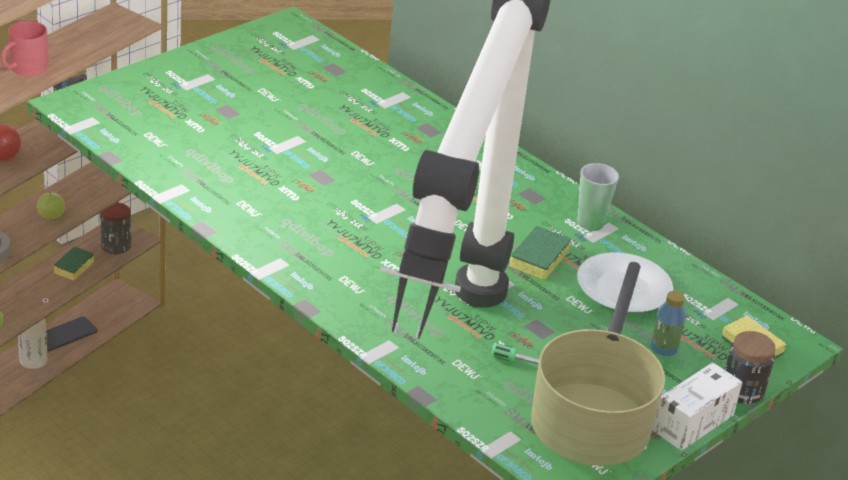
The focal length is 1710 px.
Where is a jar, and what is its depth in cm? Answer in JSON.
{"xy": [751, 364], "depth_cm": 279.1}
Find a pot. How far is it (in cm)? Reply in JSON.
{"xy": [598, 385], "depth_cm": 284.1}
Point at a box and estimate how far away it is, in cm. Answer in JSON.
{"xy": [697, 406], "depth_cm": 271.4}
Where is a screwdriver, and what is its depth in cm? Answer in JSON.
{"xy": [510, 354], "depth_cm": 286.1}
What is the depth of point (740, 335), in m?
2.822
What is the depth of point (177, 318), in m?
4.348
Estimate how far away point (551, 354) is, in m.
2.764
